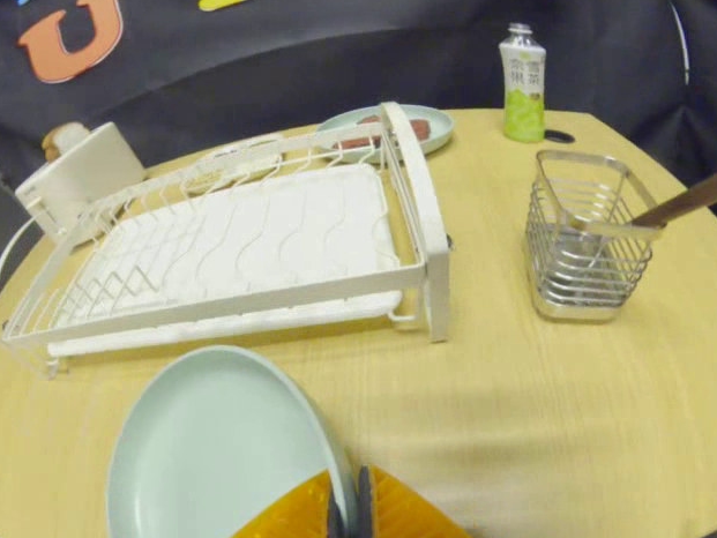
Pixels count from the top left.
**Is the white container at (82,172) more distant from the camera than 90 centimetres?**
no

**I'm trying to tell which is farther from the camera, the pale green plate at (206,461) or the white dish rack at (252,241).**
white dish rack

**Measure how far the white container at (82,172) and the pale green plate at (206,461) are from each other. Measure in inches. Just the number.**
20.5

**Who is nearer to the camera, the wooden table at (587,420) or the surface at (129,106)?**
wooden table at (587,420)

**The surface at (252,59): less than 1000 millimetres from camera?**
yes

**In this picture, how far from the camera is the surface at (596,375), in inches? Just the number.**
7.8

